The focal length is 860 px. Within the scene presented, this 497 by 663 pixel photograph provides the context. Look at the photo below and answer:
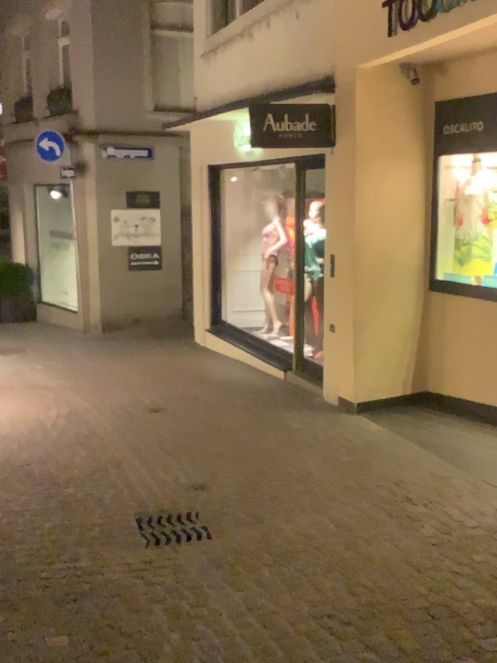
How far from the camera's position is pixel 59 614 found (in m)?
3.57

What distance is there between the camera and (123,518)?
4779 millimetres

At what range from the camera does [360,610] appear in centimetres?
352

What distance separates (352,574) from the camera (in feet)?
12.8

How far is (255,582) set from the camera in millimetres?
3855

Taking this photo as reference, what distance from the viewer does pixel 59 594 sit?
3.77 meters

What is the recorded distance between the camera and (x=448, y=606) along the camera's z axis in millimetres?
3504
